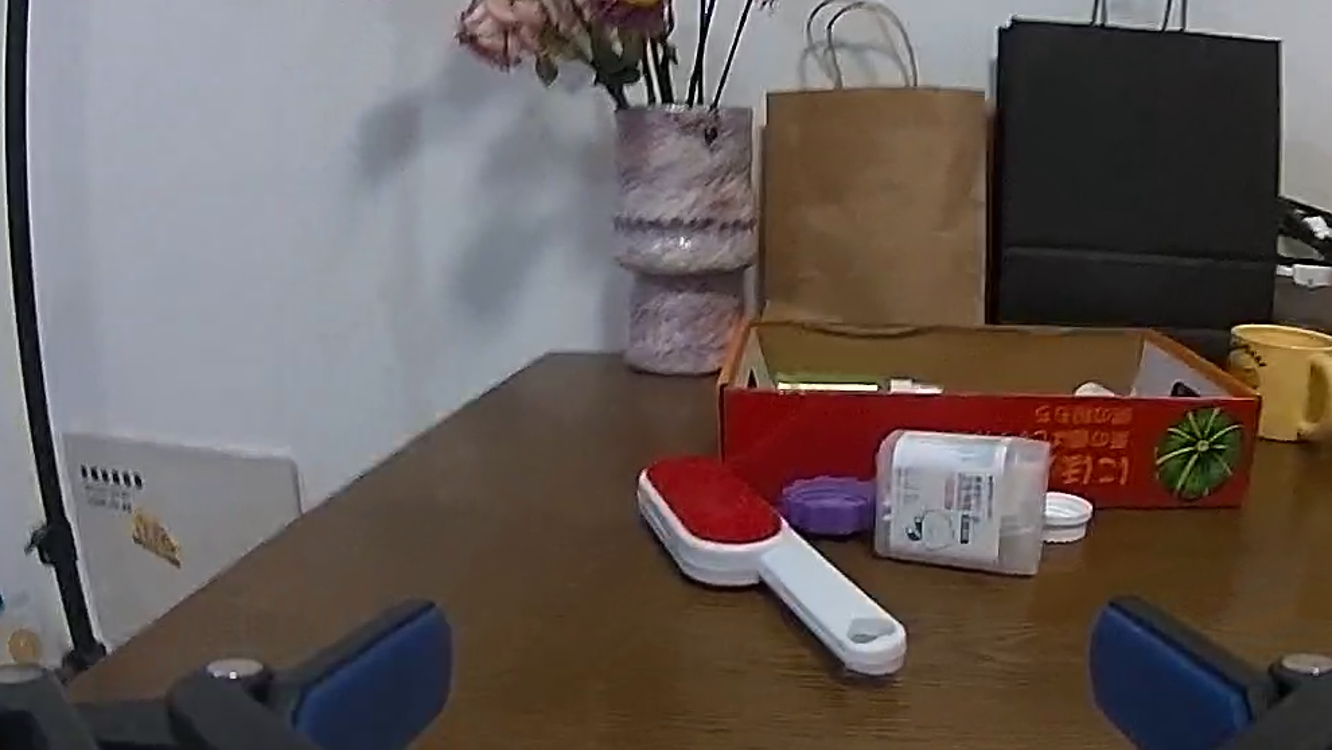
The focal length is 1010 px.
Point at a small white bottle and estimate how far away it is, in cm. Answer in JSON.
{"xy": [955, 497], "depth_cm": 48.0}
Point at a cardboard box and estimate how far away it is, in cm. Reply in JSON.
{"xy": [1172, 442], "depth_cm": 56.4}
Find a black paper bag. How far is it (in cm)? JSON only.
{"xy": [1134, 168], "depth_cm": 81.6}
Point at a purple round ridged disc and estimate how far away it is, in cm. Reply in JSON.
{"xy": [821, 504], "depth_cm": 52.9}
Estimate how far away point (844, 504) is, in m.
0.527
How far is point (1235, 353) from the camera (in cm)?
74.3
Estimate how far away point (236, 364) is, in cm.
109.3
